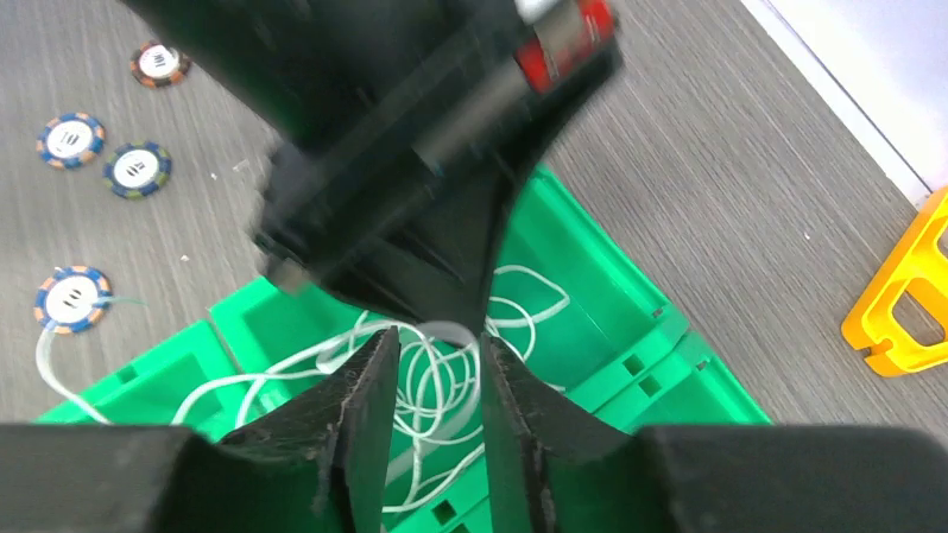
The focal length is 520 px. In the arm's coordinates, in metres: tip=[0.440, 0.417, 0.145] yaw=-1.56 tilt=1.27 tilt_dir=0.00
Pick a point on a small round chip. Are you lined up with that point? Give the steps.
Small round chip: pixel (71, 296)
Going straight down, the gripper lands at: (436, 409)
Gap right in the picture ≈ -0.207 m
Gap up in the picture ≈ 0.063 m
Picture right, in the arm's axes = (cos(yaw), sin(yaw)) = (cos(-1.56), sin(-1.56)) = (0.011, -1.000)
Picture up, in the arm's axes = (-sin(yaw), cos(yaw)) = (1.000, 0.011)
Move = gap right × picture right + gap up × picture up = -0.207 × (0.011, -1.000) + 0.063 × (1.000, 0.011) = (0.061, 0.208) m
Goal = tip + move = (0.440, 0.417) + (0.061, 0.208) = (0.501, 0.625) m
Length of the move = √(0.061² + 0.208²) = 0.217 m
Lined up (within 0.02 m)? 0.217 ≥ 0.02, so no
